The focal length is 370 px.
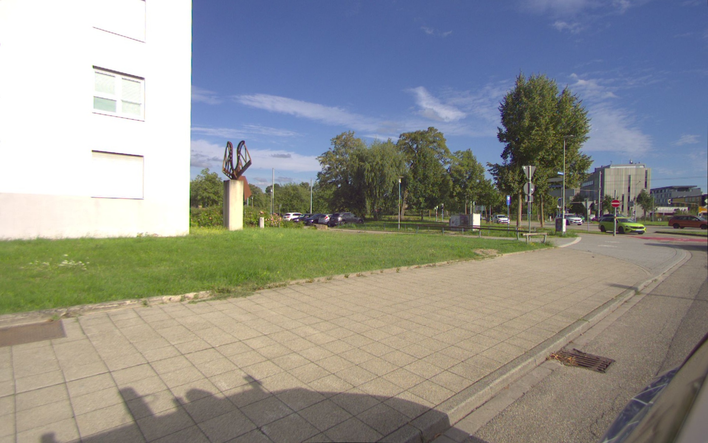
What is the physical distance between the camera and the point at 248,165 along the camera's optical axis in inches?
672

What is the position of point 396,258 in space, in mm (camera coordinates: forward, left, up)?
(9363, -1201, -1011)

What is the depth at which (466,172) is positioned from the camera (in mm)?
55723

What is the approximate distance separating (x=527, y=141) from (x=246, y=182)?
20.4 meters

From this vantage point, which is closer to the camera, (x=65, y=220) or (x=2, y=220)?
(x=2, y=220)

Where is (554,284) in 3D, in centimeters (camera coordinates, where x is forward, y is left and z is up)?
(752, -422, -133)

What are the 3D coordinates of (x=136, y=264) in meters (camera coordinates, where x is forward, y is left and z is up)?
(7.38, 4.28, -0.92)

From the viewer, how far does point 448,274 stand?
8416 mm

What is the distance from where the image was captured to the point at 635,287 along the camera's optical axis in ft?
24.8

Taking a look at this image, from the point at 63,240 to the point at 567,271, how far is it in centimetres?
1372

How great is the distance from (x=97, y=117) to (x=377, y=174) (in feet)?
117

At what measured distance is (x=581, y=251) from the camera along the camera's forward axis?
47.5 ft

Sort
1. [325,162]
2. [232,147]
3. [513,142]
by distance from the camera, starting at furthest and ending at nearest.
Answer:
[325,162] > [513,142] > [232,147]

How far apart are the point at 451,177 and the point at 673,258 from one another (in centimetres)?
4105

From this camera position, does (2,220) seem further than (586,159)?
No

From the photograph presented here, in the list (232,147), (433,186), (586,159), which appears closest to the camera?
(232,147)

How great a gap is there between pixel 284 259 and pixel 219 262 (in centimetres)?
144

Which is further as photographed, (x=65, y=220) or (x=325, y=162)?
(x=325, y=162)

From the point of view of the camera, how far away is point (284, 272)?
23.2 feet

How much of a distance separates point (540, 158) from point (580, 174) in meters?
11.7

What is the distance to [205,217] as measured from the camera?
23.7 meters

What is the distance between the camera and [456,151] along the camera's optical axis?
185ft

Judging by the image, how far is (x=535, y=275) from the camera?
27.8 feet
